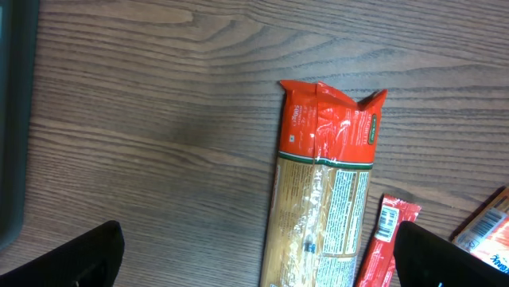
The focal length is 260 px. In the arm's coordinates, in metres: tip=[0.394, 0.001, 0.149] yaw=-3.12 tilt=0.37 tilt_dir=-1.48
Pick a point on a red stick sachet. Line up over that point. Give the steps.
Red stick sachet: pixel (398, 211)
Going straight down, the gripper lands at: (258, 165)
Offset right in the image ≈ 0.133 m
Offset up in the image ≈ -0.042 m
Image right, in the arm's axes = (cos(yaw), sin(yaw)) = (cos(-3.12), sin(-3.12)) = (-1.000, -0.022)
Image up, in the arm's axes = (-sin(yaw), cos(yaw)) = (0.022, -1.000)
Move = offset right × image right + offset up × image up = 0.133 × (-1.000, -0.022) + (-0.042) × (0.022, -1.000) = (-0.134, 0.039) m
New position = tip + move = (0.394, 0.001) + (-0.134, 0.039) = (0.260, 0.040) m
Length of the move = √((-0.134)² + 0.039²) = 0.140 m
Lined up to begin with (within 0.02 m)? 0.140 ≥ 0.02, so no
